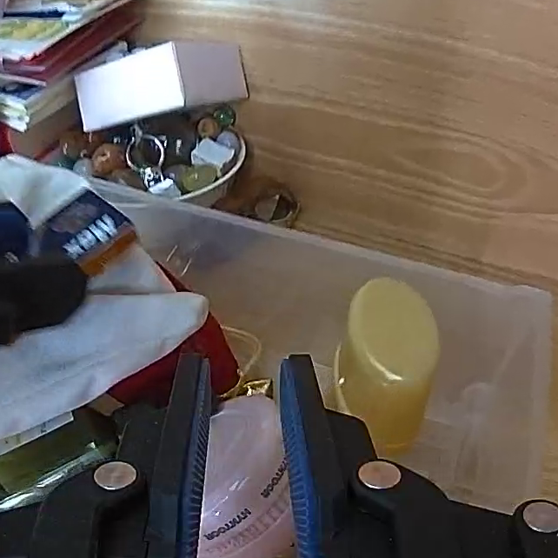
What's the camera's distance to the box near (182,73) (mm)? About 257 mm
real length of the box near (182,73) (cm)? About 9.6 cm
